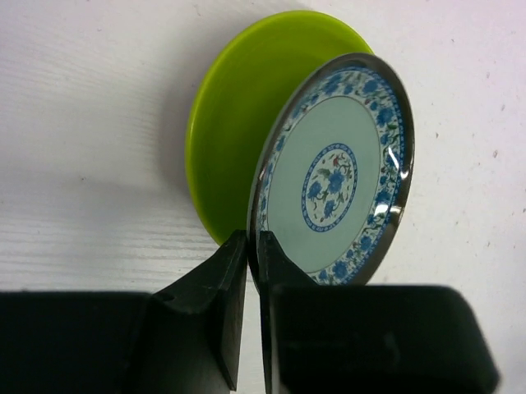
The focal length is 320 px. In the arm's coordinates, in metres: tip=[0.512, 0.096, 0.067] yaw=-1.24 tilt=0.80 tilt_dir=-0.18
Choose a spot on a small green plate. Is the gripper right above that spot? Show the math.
Small green plate: at (245, 89)
Spot straight below the gripper: (227, 219)
Gap right in the picture ~ 0.014 m
Gap up in the picture ~ 0.070 m
Picture right, in the arm's axes = (cos(yaw), sin(yaw)) = (cos(-1.24), sin(-1.24)) = (0.325, -0.946)
Picture up, in the arm's axes = (-sin(yaw), cos(yaw)) = (0.946, 0.325)
Move = gap right * picture right + gap up * picture up = 0.014 * (0.325, -0.946) + 0.070 * (0.946, 0.325) = (0.071, 0.010) m
Target = tip + move = (0.512, 0.096) + (0.071, 0.010) = (0.583, 0.106) m
Length of the move = sqrt(0.071**2 + 0.010**2) = 0.072 m
Lined up (within 0.02 m)? 0.072 >= 0.02, so no
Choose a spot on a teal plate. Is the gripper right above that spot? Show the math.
Teal plate: at (331, 186)
Spot straight below the gripper: (227, 219)
Gap right in the picture ~ 0.062 m
Gap up in the picture ~ 0.016 m
Picture right, in the arm's axes = (cos(yaw), sin(yaw)) = (cos(-1.24), sin(-1.24)) = (0.325, -0.946)
Picture up, in the arm's axes = (-sin(yaw), cos(yaw)) = (0.946, 0.325)
Move = gap right * picture right + gap up * picture up = 0.062 * (0.325, -0.946) + 0.016 * (0.946, 0.325) = (0.035, -0.053) m
Target = tip + move = (0.512, 0.096) + (0.035, -0.053) = (0.547, 0.043) m
Length of the move = sqrt(0.035**2 + (-0.053)**2) = 0.064 m
Lined up (within 0.02 m)? 0.064 >= 0.02, so no
